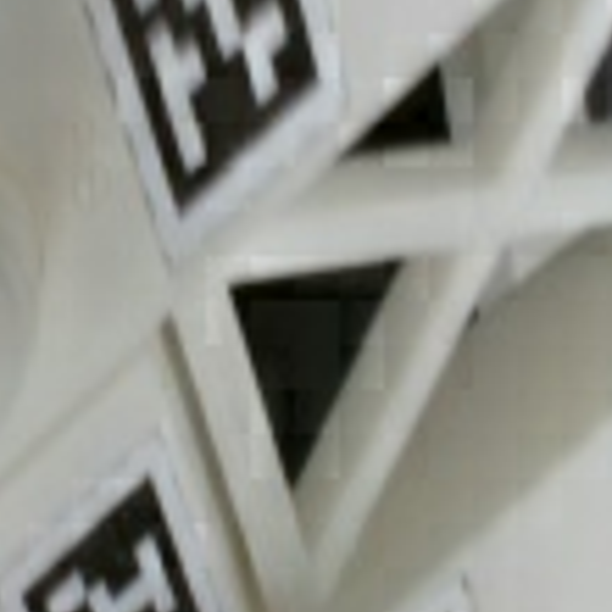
Depth to the spot at <247, 575>, please. 13.2 cm
what is distance between the spot at <297, 464> and the spot at <247, 575> 10.4 cm
Check which of the spot at <258, 453> and the spot at <297, 464> is farther from the camera. The spot at <297, 464>
Is the spot at <125, 253> more in the foreground than the spot at <553, 403>? Return a boolean. True
What's the depth of the spot at <475, 225> in this frame? 12.5 cm
How much distance lies between the spot at <125, 253> and the spot at <475, 225>, point to point? 4.9 cm
